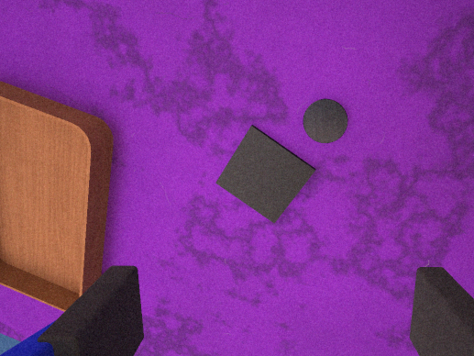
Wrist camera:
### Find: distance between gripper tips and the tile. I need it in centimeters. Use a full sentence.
From the fingertips, the distance to the tile comes to 10.6 centimetres.

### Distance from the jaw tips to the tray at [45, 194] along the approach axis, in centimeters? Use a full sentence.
The approach-axis offset between the TCP and the tray is 14.4 centimetres.

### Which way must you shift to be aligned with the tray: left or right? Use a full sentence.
With respect to the fingers, the tray is located on the left.

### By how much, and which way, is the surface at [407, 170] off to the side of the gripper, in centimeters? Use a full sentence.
Taken left-right from the claw, the surface at [407, 170] is located 7.4 centimetres right.

